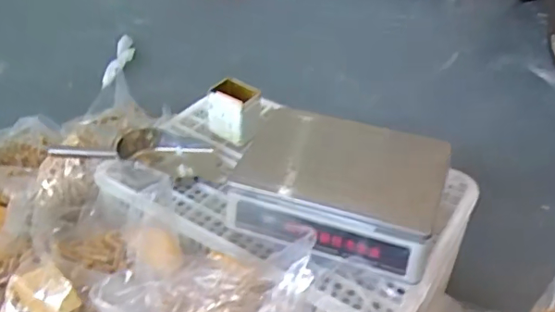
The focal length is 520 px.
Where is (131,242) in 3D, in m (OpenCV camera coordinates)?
(-0.225, 0.133, 0.800)

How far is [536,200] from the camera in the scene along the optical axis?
5.189ft

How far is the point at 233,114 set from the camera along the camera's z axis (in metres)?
0.987

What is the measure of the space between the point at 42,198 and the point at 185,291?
474 mm

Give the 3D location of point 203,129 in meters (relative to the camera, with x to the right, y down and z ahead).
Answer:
(-0.147, -0.053, 1.033)

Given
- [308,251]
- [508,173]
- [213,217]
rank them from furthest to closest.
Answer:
[508,173] → [213,217] → [308,251]

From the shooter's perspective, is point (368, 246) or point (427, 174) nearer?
point (368, 246)

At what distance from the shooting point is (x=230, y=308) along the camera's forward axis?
26.75 inches

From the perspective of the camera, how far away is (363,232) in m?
0.721

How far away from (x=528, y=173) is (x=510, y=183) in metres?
0.106

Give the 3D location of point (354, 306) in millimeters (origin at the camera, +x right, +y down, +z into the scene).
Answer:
(110, 214, 735)

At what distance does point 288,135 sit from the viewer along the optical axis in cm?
96.9

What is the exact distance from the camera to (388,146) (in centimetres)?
90.6

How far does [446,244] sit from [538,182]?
0.958 meters

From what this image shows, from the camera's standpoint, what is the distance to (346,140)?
92.7cm

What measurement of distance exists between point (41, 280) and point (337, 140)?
522 millimetres

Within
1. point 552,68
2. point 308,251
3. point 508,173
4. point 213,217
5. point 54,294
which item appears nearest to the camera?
point 54,294

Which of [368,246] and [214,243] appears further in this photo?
[214,243]

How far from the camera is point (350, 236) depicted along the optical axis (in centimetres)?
73.1

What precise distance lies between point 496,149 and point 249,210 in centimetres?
123.4

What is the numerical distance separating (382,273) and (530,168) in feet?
3.951

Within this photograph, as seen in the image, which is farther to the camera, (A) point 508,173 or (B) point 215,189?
(A) point 508,173

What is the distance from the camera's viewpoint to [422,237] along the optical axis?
0.692 metres
